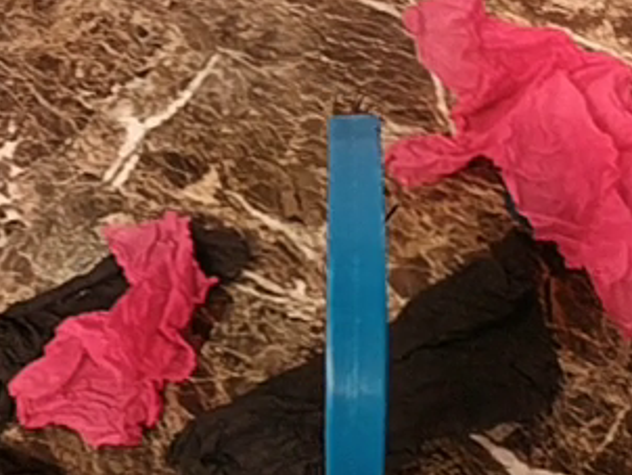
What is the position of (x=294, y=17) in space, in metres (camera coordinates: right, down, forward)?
(-0.010, -0.093, 0.295)

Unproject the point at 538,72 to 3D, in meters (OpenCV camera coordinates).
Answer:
(0.083, -0.062, 0.255)

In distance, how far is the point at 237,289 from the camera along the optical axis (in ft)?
0.830

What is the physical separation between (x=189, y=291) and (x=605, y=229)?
0.140 meters

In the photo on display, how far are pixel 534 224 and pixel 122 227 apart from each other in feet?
0.489

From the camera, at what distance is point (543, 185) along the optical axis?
0.760ft

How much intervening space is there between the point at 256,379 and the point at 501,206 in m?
0.108

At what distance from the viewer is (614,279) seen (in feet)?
0.710

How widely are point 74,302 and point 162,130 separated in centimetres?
7.7

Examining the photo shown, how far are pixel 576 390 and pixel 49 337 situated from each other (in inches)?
7.31

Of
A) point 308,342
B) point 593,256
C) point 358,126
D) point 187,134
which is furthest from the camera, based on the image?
point 187,134

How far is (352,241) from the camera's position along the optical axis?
92 millimetres

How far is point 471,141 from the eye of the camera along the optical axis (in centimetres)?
25.3

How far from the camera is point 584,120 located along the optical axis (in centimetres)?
23.7

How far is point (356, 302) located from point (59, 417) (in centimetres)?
17.8

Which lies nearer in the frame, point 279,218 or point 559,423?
point 559,423

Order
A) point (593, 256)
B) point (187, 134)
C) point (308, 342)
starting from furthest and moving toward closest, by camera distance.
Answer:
point (187, 134) > point (308, 342) > point (593, 256)

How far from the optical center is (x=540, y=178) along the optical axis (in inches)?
9.15

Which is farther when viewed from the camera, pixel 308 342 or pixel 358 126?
pixel 308 342

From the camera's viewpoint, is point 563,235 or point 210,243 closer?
point 563,235

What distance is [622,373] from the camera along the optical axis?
0.758 ft

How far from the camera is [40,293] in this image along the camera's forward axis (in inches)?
10.12

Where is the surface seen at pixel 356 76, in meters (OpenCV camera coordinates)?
(0.016, -0.064, 0.282)
